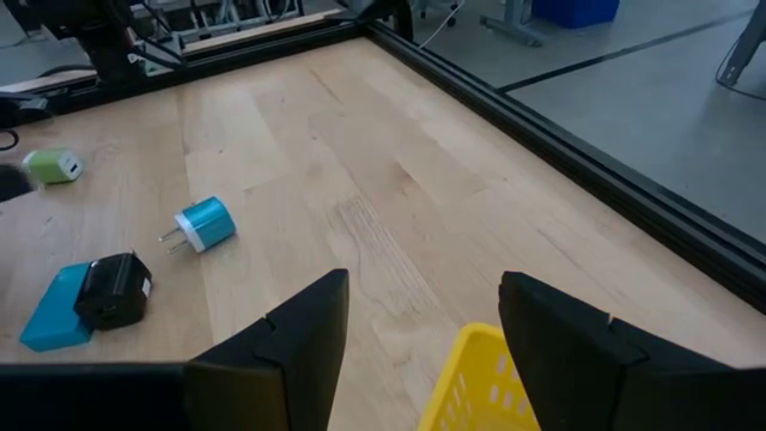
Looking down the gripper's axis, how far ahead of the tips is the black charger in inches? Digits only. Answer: 4.5
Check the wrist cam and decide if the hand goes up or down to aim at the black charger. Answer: down
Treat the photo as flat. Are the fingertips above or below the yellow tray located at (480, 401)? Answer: above
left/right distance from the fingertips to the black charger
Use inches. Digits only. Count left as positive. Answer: +7.3
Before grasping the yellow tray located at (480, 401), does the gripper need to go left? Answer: no
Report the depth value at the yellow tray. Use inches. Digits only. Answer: 7.4
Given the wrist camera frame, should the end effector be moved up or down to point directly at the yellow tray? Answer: down
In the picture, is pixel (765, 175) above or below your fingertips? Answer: above
